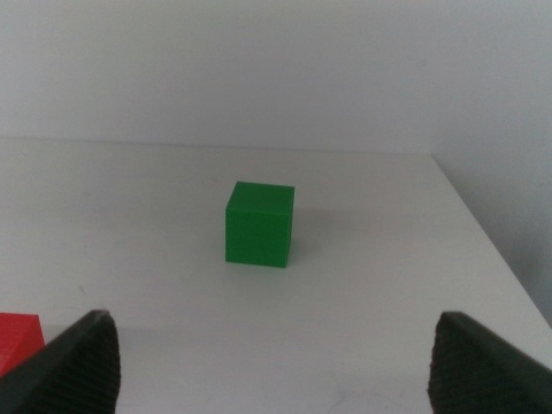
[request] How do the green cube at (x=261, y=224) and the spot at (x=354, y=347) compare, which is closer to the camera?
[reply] spot at (x=354, y=347)
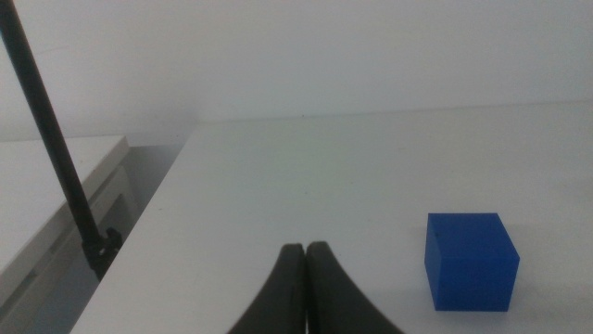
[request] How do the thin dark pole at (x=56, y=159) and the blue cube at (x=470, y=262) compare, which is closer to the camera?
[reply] blue cube
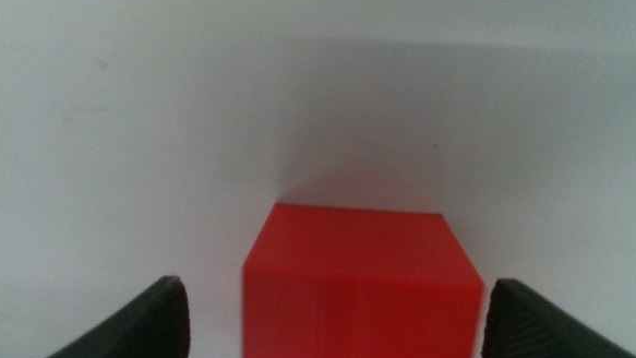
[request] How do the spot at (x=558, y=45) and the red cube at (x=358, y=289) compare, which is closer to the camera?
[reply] red cube at (x=358, y=289)
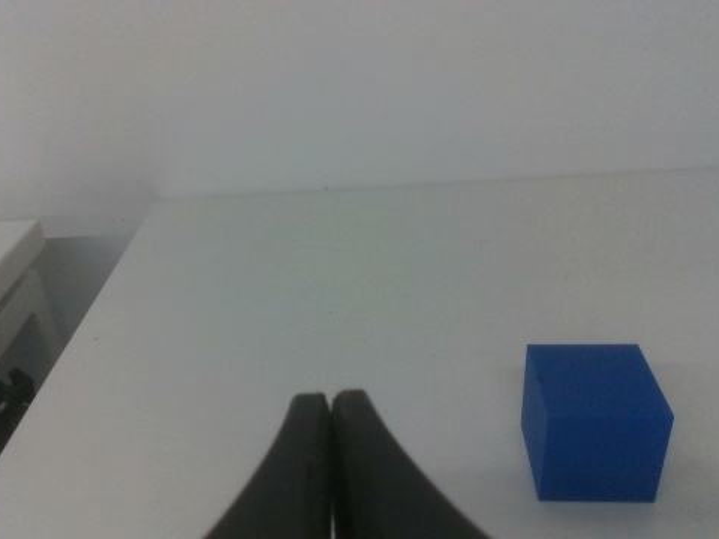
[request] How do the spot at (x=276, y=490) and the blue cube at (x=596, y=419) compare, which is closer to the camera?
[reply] spot at (x=276, y=490)
